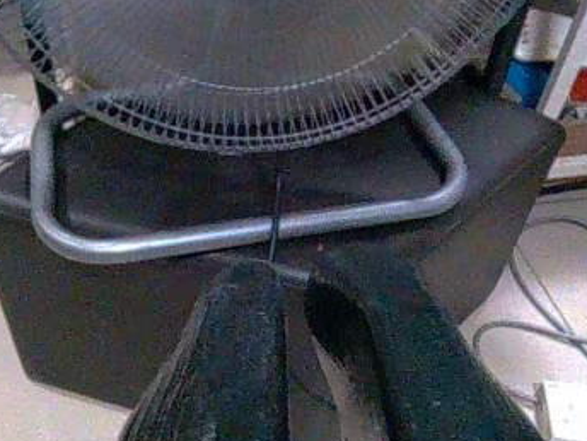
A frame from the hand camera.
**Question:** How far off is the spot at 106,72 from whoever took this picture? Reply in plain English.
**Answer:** The scene depth at the spot at 106,72 is 52.7 centimetres.

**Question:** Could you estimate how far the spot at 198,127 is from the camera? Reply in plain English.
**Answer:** The spot at 198,127 has a depth from the camera of 59.8 centimetres.

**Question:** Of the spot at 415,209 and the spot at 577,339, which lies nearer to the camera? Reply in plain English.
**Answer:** Of the spot at 415,209 and the spot at 577,339, the one in front from the camera's view is the spot at 415,209.

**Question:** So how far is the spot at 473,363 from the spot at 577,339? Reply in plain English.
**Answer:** In the real scene, the spot at 473,363 and the spot at 577,339 are separated by 100.4 centimetres, point to point.

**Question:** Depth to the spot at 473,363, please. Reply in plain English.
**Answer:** The camera's distance to the spot at 473,363 comes out to 7.1 centimetres.

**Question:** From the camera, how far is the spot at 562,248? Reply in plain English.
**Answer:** Looking through the camera, the spot at 562,248 is about 111.7 centimetres away.

